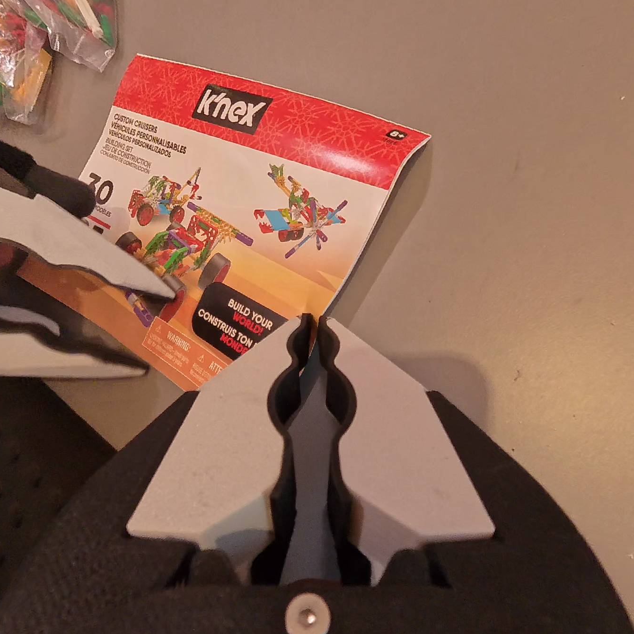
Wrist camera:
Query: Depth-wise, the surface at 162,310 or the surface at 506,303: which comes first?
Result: the surface at 506,303
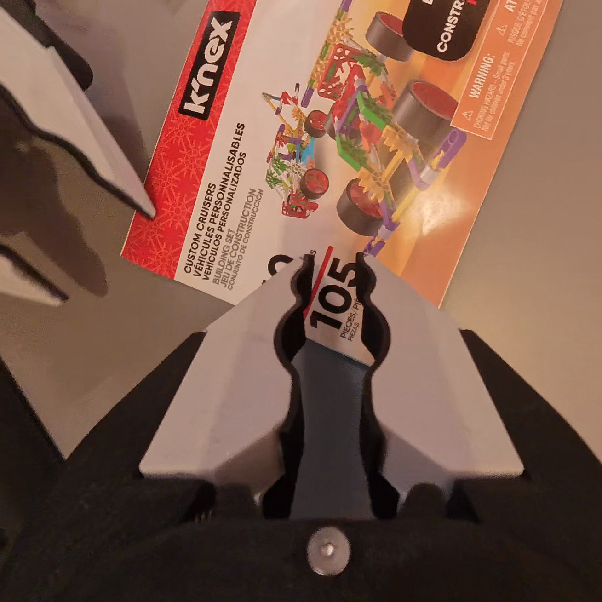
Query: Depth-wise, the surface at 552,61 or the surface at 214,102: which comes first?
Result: the surface at 552,61
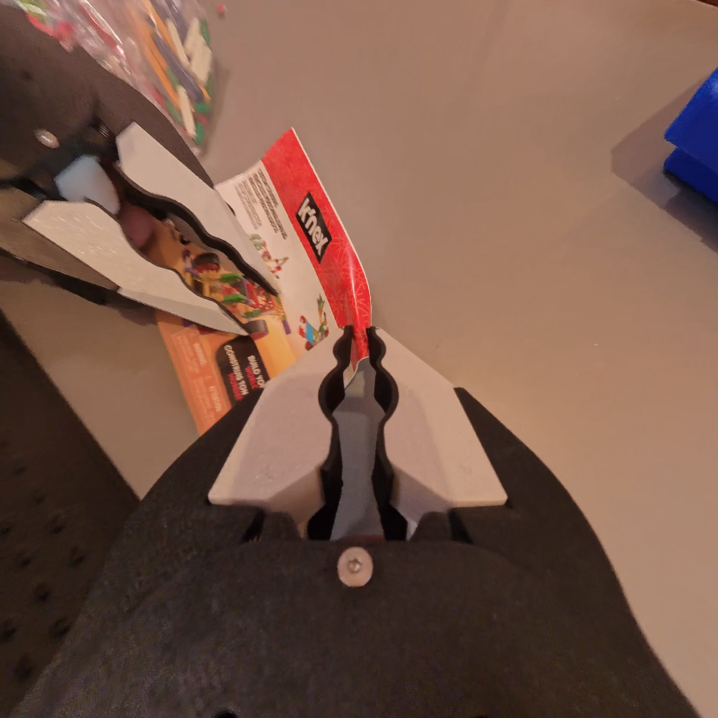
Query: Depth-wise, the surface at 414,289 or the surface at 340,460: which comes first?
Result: the surface at 340,460
